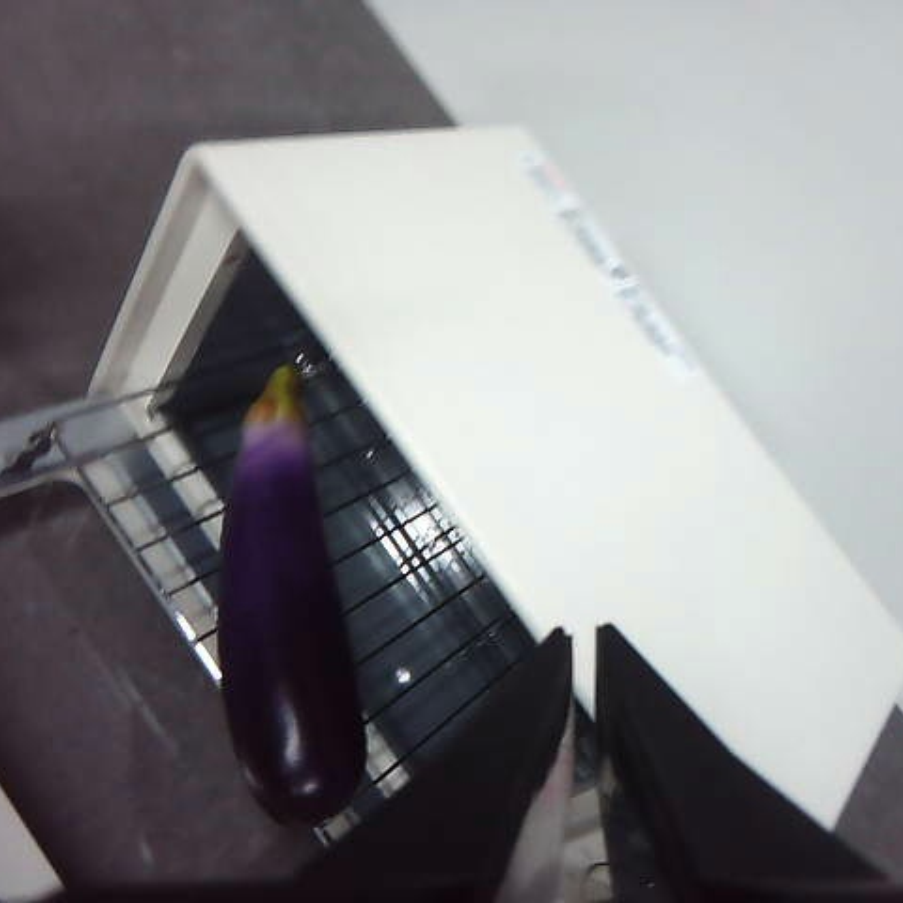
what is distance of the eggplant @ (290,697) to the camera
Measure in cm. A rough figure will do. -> Approximately 33 centimetres.
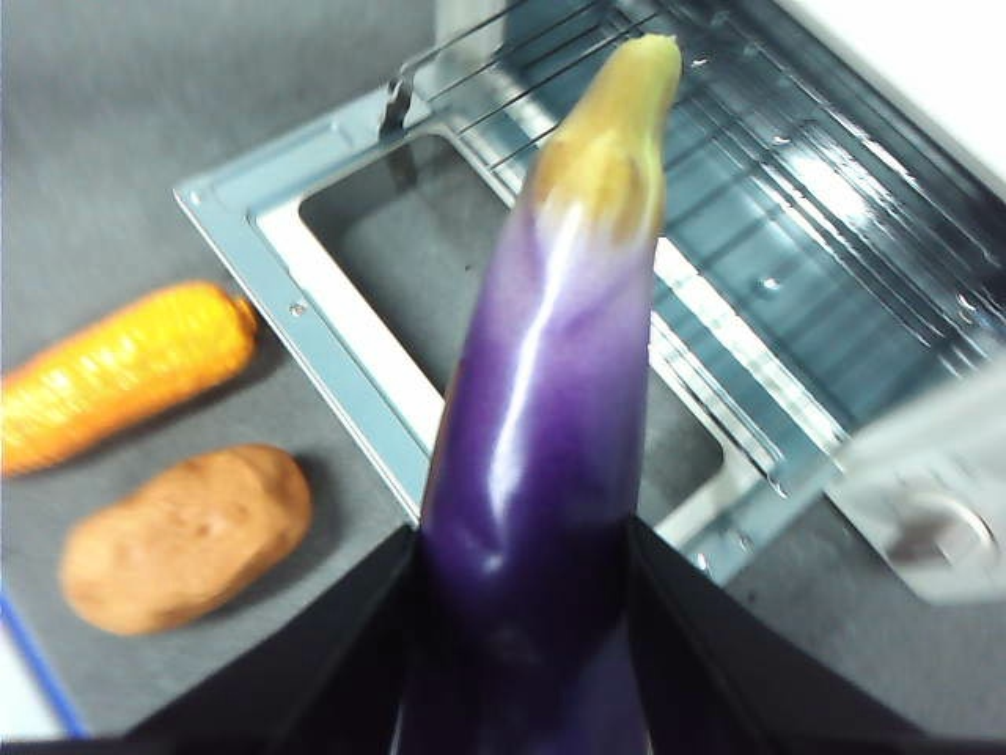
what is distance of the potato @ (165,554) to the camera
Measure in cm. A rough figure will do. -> Approximately 26 centimetres.
